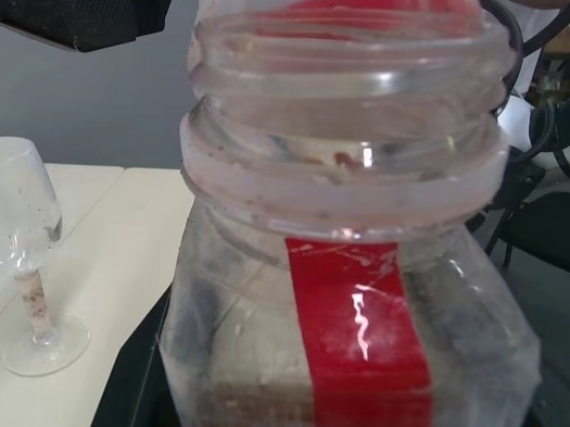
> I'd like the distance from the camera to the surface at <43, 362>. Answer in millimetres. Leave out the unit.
334
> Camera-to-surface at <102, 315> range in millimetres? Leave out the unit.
386
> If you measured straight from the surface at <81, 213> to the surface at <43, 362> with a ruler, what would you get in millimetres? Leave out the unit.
251
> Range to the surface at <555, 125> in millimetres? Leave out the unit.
321
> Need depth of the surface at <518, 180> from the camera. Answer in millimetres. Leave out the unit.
335
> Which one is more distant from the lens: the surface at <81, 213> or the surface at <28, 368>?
surface at <81, 213>
